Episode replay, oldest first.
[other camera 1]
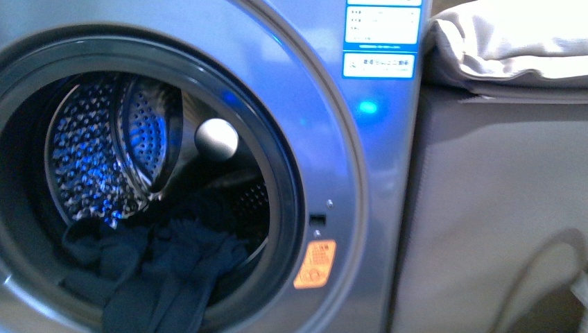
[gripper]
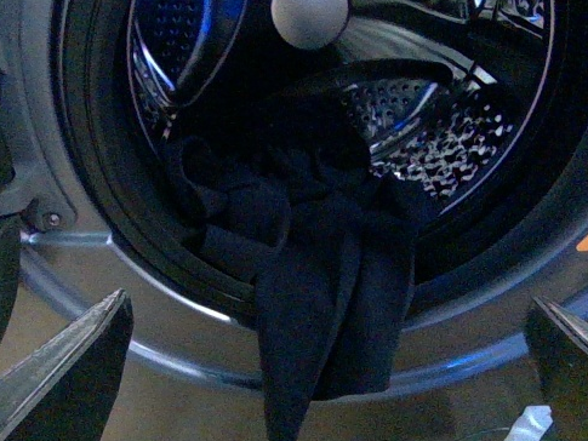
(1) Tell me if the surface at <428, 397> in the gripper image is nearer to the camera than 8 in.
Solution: no
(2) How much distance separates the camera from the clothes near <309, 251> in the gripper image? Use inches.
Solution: 16.3 in
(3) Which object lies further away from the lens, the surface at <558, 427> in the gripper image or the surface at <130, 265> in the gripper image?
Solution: the surface at <130, 265> in the gripper image
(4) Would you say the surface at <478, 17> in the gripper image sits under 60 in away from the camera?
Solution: yes
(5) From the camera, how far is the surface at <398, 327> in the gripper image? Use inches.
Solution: 14.7 in
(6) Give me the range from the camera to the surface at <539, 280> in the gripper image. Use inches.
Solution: 15.6 in
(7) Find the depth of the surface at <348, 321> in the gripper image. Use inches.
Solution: 15.0 in
